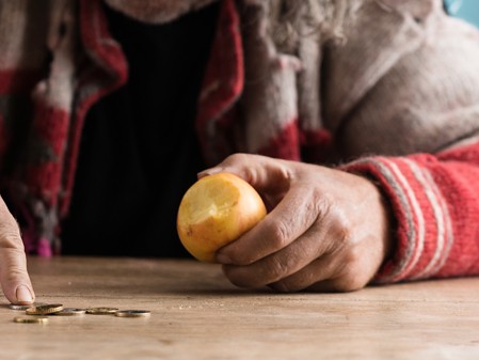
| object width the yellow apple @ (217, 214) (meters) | 0.07 |
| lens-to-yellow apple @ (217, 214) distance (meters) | 1.24 |
